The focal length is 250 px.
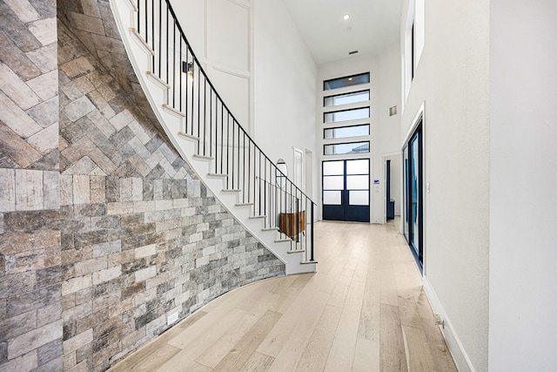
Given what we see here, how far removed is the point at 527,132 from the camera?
1.27 m

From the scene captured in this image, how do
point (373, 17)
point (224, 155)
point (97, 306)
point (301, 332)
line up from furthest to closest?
1. point (373, 17)
2. point (224, 155)
3. point (301, 332)
4. point (97, 306)

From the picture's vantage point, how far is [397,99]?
789 cm

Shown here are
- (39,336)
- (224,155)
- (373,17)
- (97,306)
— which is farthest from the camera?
(373,17)

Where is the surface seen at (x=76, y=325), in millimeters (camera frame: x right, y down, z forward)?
(-1341, 923, 1666)

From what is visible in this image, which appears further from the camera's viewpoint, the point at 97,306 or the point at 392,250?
the point at 392,250

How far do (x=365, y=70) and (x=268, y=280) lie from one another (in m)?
8.03

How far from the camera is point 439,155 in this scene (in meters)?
2.39

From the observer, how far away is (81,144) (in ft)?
5.69

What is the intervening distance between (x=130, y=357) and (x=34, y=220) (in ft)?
4.53

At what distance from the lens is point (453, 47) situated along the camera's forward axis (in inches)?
75.6

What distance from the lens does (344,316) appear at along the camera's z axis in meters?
2.54

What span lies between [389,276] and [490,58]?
121 inches

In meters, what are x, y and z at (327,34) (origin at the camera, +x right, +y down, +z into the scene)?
(1.49, -4.59, 7.62)

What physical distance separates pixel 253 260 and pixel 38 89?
272 cm

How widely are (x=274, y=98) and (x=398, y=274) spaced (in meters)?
4.42

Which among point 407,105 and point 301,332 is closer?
point 301,332

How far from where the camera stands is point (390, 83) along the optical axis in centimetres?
812

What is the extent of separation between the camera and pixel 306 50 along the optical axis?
8242 millimetres

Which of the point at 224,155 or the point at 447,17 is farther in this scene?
the point at 224,155

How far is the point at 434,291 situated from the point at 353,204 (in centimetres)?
622

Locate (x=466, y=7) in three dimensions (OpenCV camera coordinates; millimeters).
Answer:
(1231, -1171, 1650)

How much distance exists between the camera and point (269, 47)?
5.67m
